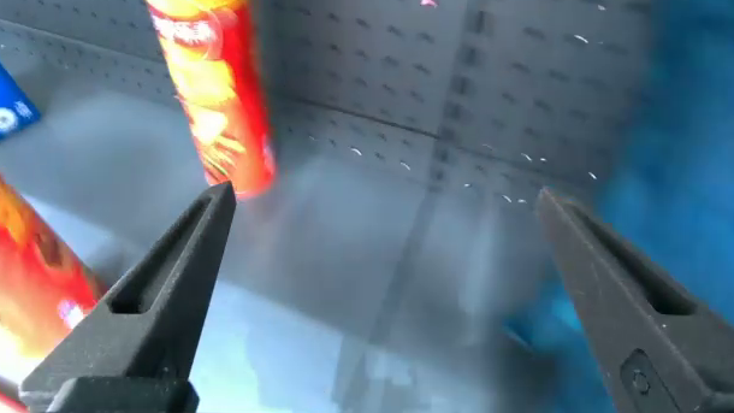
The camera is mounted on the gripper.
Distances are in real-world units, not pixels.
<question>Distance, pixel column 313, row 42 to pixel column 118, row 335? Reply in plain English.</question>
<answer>Best guess: 25.5 centimeters.</answer>
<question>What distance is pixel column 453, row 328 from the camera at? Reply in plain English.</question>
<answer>Estimated at 29.6 centimeters.</answer>
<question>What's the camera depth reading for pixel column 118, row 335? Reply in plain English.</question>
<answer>Estimated at 7.1 centimeters.</answer>
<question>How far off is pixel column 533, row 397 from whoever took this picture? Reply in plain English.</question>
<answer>Around 26.1 centimeters.</answer>
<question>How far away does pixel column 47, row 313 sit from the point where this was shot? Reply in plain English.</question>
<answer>Around 22.4 centimeters.</answer>
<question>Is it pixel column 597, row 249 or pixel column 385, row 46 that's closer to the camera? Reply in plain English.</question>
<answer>Pixel column 597, row 249 is the nearer one.</answer>
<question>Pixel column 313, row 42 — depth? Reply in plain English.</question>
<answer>The camera is 28.2 centimeters from pixel column 313, row 42.</answer>
